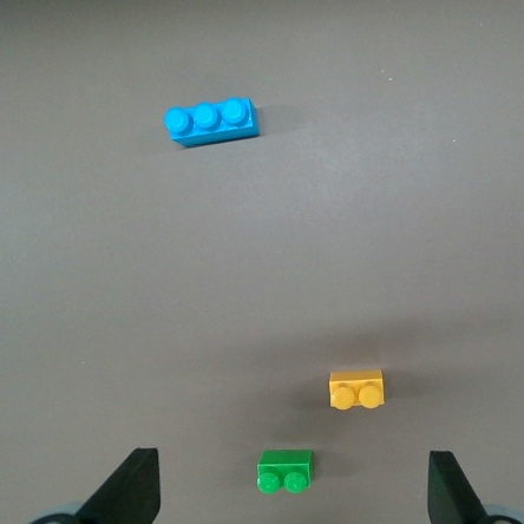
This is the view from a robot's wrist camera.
Set the gripper width for the green brick at pixel <285, 472>: how wide is it in mm? Answer in a sentence. I'd put it at 65 mm.
Estimate the distance from the camera to the yellow block at pixel <357, 390>. I need it in mm. Answer in a sentence. I'd say 536 mm.
60 mm wide hole, the yellow block at pixel <357, 390> pass or not
(yes/no) yes
Sanity check: how long is the yellow block at pixel <357, 390> really in mm? Answer in a sentence. That's around 63 mm.
How far does the blue brick at pixel <211, 122> lie from the point of view of this shot in mm? Tell me briefly. Estimated at 487 mm.
